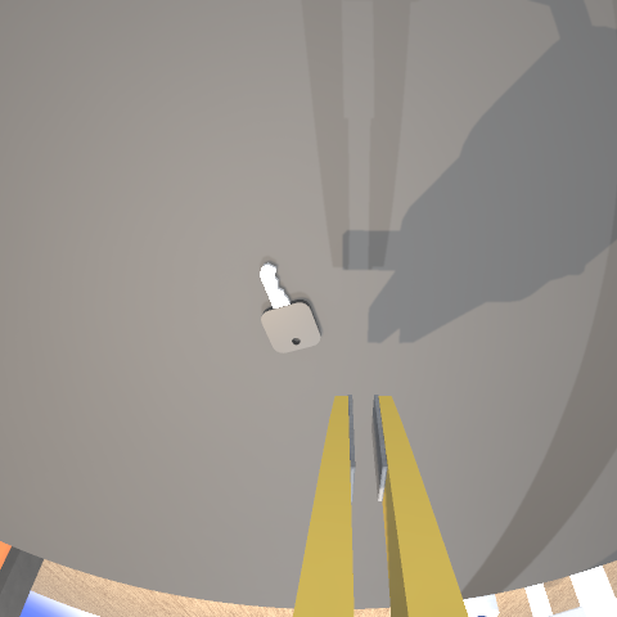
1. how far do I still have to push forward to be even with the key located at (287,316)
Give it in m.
0.039
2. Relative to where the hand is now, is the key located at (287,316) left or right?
left
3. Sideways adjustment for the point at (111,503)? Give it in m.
left: 0.198
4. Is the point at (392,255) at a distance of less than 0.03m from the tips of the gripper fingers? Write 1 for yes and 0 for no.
0
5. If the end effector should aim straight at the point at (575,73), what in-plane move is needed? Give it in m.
right: 0.092, then up: 0.138
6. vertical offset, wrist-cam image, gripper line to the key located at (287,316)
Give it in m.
up: 0.022
